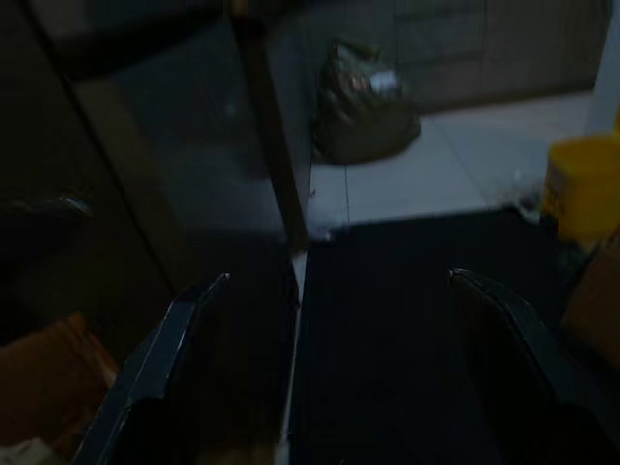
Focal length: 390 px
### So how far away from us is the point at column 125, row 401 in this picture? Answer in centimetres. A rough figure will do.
7 cm

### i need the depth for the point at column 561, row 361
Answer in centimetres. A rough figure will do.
7 cm

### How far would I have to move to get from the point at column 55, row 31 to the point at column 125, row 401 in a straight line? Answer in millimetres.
446 mm

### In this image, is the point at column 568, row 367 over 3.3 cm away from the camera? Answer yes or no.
yes

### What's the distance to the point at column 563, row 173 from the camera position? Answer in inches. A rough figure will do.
44 in

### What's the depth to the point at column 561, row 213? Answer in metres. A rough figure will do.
1.16 m

